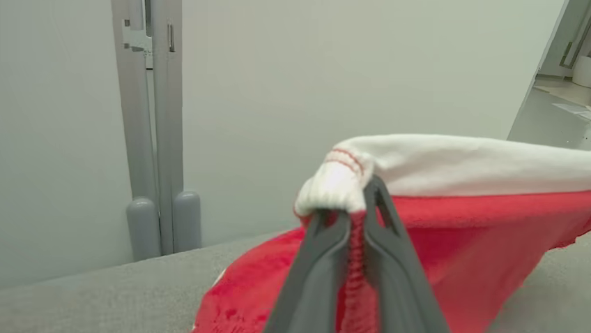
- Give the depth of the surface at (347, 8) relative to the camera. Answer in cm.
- 55.3 cm.
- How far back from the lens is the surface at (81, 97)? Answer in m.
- That's 0.463 m.
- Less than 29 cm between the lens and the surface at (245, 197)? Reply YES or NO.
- NO
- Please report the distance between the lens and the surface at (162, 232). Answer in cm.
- Roughly 61.0 cm.
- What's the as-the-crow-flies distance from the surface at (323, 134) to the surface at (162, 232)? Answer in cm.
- It's about 33.1 cm.
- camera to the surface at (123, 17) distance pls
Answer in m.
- 0.441 m, roughly.
